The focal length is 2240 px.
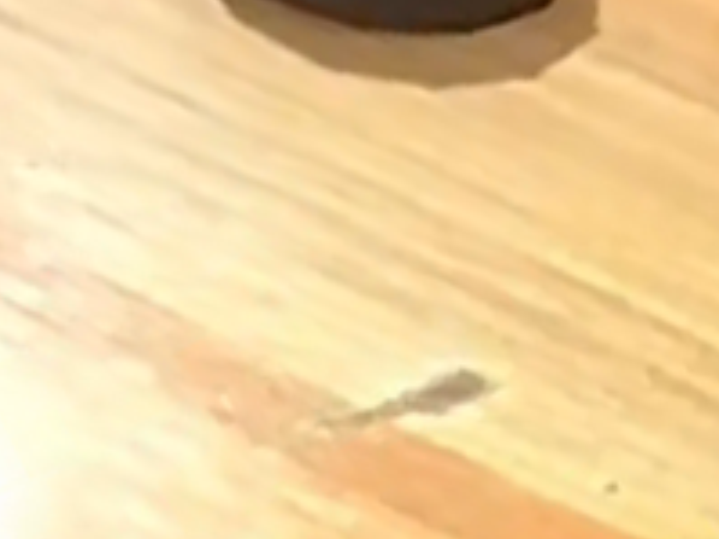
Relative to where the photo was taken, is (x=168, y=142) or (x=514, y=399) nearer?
(x=514, y=399)

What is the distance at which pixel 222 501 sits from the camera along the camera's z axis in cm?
19.3

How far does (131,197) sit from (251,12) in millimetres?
37

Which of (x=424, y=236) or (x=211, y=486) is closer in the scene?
(x=211, y=486)

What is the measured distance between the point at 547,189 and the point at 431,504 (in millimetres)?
50

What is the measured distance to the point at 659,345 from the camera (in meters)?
0.22

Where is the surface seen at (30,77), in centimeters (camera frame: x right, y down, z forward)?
(-3.5, -2.0, 23.5)

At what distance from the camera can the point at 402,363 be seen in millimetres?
210

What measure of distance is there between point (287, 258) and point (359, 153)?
0.02 m

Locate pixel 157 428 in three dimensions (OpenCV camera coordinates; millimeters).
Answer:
(-18, 14, 199)

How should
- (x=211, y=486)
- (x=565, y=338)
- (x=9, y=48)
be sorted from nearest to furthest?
(x=211, y=486)
(x=565, y=338)
(x=9, y=48)

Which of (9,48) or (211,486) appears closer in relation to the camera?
(211,486)

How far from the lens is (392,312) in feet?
0.70

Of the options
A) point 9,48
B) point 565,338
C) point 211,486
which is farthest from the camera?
point 9,48

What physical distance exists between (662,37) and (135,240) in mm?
75

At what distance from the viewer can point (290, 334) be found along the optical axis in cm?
21.0

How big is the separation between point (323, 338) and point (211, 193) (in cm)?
2.3

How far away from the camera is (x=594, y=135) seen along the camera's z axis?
0.24m

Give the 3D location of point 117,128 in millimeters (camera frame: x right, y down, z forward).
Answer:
(-25, -15, 231)

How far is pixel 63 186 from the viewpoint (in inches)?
8.77

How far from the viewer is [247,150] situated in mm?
231

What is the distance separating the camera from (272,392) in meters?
0.20

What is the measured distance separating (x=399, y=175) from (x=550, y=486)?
44 mm
